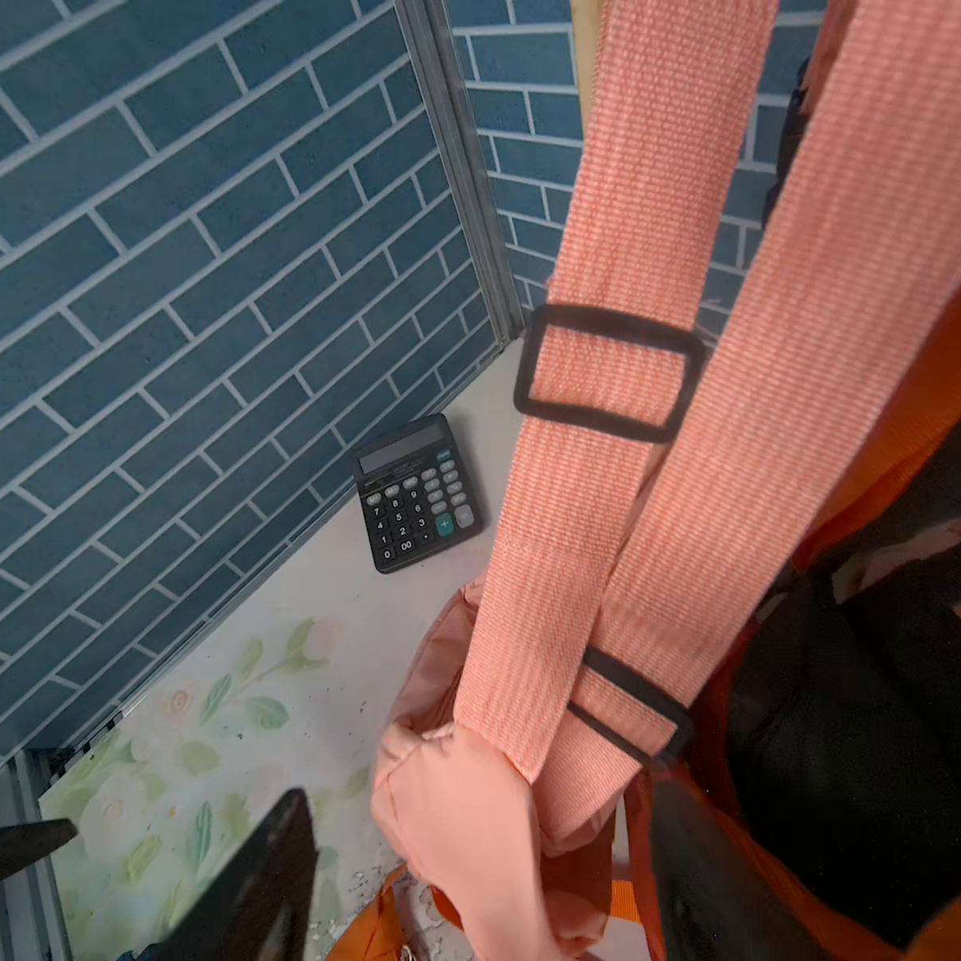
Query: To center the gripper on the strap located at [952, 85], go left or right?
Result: right
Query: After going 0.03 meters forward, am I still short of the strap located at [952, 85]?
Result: yes
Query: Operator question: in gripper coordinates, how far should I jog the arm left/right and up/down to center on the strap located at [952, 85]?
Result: right: 0.083 meters; up: 0.106 meters
